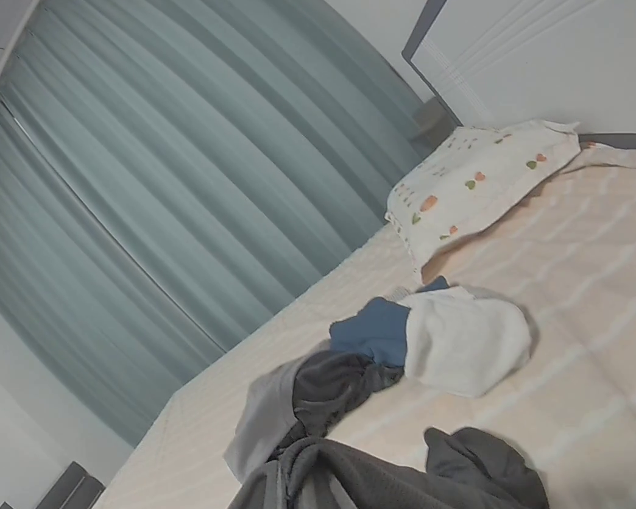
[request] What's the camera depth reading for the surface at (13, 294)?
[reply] Along the camera's viewing axis, the surface at (13, 294) is 1.90 meters out.
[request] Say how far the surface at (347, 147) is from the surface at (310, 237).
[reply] The segment joining the surface at (347, 147) and the surface at (310, 237) has a length of 0.47 meters.
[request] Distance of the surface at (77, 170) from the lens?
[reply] From the viewpoint of this photo, the surface at (77, 170) is 1.59 meters away.
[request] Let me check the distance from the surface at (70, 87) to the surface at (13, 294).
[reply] The distance from the surface at (70, 87) to the surface at (13, 294) is 1.76 meters.
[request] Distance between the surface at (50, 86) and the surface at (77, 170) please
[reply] The straight-line distance between the surface at (50, 86) and the surface at (77, 170) is 0.59 meters.
